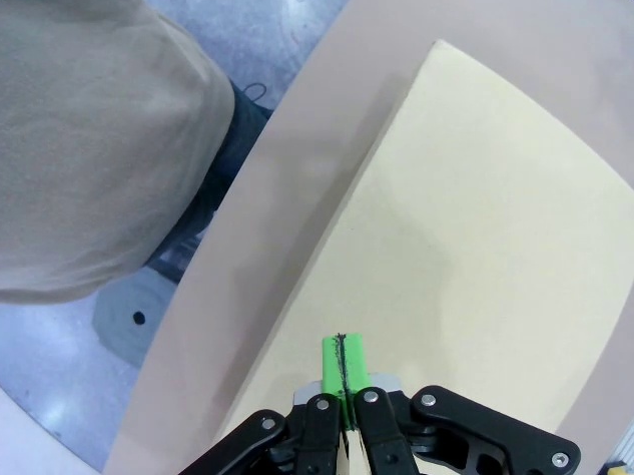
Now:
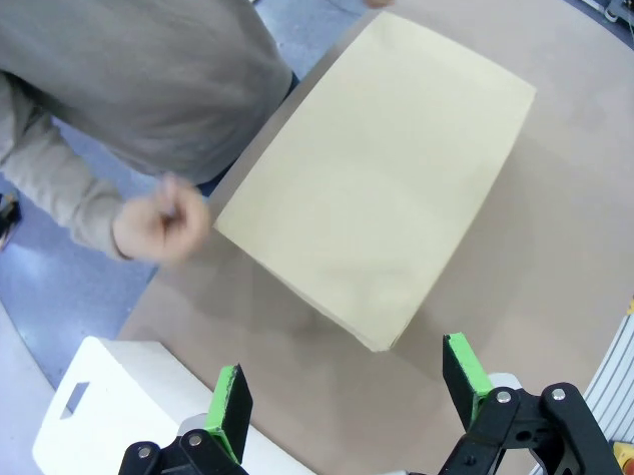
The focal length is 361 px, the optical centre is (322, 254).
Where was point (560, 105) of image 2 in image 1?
[627, 162]
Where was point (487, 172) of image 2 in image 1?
[573, 385]
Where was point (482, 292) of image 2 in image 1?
hidden
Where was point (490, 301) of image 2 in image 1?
hidden
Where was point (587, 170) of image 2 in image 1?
out of view
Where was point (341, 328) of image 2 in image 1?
out of view
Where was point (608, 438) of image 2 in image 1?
[601, 467]
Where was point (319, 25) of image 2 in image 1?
out of view
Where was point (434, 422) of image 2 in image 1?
out of view
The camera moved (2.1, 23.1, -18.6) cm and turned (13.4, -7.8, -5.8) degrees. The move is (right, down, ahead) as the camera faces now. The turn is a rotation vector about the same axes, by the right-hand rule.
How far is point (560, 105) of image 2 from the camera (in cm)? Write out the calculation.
In image 1: (627, 162)
Lens distortion: too large to triangulate
Estimated depth ≈ 44.8 cm
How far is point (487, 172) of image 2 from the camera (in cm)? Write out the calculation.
In image 1: (573, 385)
Lens distortion: too large to triangulate
Estimated depth ≈ 33.1 cm
